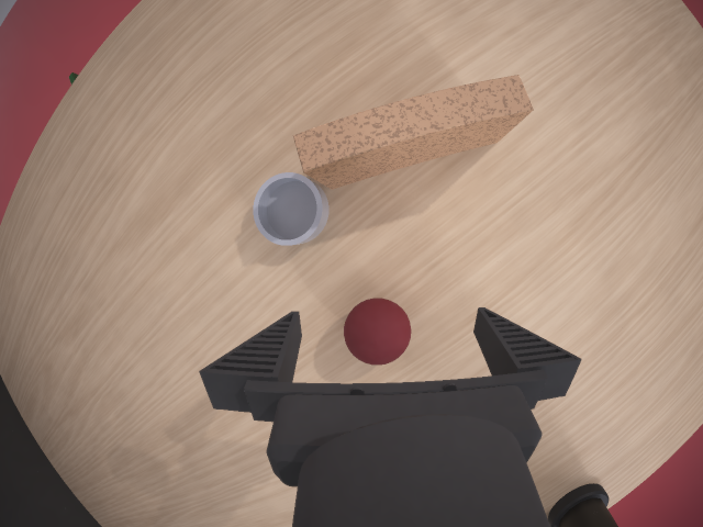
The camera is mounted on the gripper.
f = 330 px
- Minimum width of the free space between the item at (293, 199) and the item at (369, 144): 0.007 m
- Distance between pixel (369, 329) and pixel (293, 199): 0.138 m
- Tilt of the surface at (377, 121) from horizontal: 0 degrees
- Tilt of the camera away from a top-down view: 10 degrees
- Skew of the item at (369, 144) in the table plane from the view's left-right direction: 17 degrees
